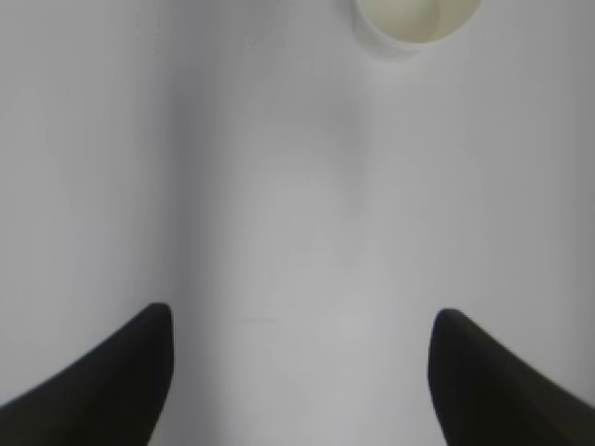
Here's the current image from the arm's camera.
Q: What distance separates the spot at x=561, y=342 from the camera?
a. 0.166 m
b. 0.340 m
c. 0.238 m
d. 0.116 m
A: b.
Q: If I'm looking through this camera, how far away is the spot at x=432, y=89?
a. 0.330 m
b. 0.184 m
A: a.
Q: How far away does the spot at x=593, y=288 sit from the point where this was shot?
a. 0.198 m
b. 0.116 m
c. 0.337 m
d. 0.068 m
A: c.
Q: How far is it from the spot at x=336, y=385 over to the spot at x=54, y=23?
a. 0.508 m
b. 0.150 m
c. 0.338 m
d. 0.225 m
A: c.
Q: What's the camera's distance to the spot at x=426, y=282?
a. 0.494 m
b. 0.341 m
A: b.
